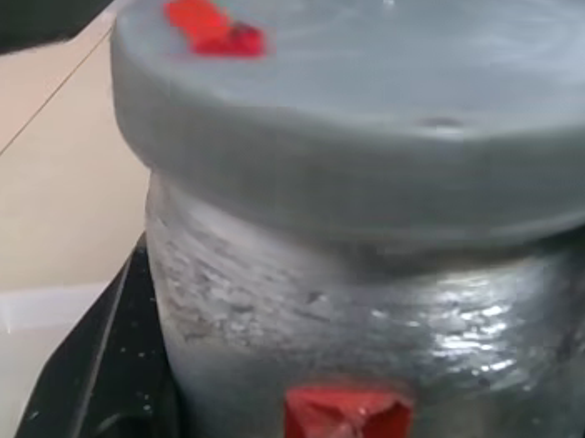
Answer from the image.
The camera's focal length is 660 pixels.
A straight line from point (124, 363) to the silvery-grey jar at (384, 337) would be 2.6 centimeters long.
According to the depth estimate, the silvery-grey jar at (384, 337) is 5.5 centimeters from the camera.
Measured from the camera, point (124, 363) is 6.5 centimeters away.
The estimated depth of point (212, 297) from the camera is 5.8 centimeters.
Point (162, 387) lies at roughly 6.3 centimeters from the camera.
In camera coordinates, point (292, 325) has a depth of 5.5 centimeters.
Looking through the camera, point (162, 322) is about 6.5 centimeters away.
